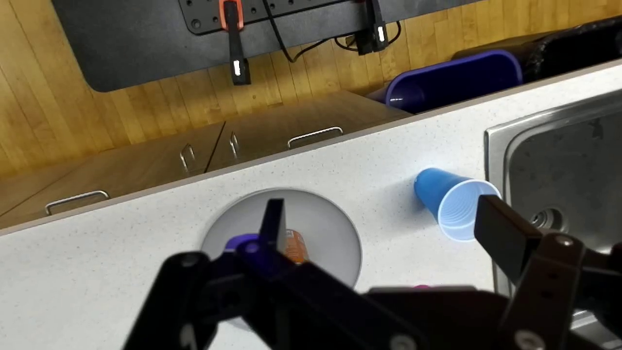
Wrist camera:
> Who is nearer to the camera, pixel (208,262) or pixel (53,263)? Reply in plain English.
Pretty sure it's pixel (208,262).
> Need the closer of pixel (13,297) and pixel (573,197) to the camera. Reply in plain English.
Going with pixel (13,297).
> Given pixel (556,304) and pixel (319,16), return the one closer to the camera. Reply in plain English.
The closer one is pixel (556,304).
